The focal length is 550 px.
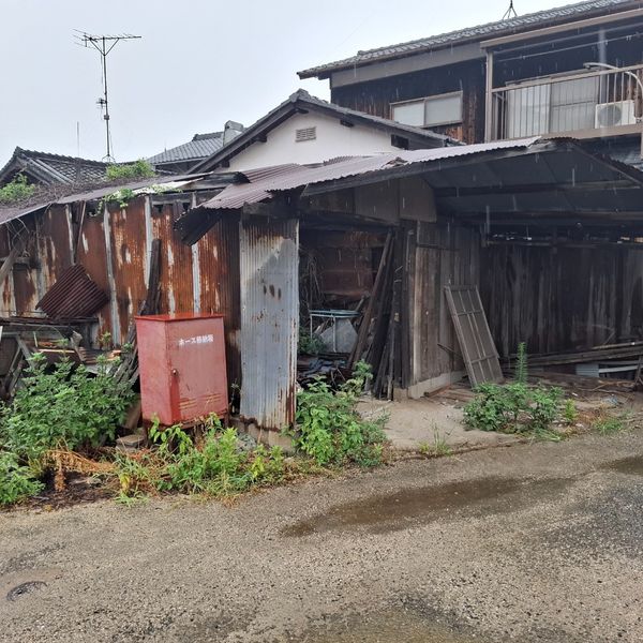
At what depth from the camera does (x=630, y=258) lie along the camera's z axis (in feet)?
35.5

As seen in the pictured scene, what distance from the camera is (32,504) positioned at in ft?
15.0

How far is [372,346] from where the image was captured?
7.57 meters

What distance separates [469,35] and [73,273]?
31.8ft

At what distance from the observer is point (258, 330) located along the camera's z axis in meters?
5.70

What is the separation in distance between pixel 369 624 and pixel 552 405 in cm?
404

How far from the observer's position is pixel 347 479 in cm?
484

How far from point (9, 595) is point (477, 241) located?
7.70 m

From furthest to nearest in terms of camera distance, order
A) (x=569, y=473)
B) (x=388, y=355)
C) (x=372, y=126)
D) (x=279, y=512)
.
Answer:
(x=372, y=126)
(x=388, y=355)
(x=569, y=473)
(x=279, y=512)

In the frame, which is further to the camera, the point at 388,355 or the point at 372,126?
the point at 372,126

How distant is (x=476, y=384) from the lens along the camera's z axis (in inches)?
313

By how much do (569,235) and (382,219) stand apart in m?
4.50

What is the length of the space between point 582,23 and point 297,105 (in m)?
5.58

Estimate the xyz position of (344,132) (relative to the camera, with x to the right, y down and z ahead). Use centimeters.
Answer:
(47, -385, 1114)

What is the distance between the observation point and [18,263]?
8242 mm

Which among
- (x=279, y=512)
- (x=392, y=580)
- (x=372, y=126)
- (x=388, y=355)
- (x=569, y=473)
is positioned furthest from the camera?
(x=372, y=126)

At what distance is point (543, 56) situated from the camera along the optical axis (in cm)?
1177

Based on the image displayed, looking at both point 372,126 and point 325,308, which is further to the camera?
point 372,126

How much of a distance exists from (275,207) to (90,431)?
2.95 meters

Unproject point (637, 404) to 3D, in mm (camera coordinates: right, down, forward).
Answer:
(4283, 1127, 7434)

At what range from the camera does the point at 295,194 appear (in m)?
5.28

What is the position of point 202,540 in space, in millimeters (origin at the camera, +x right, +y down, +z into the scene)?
(-821, 1506, 3764)
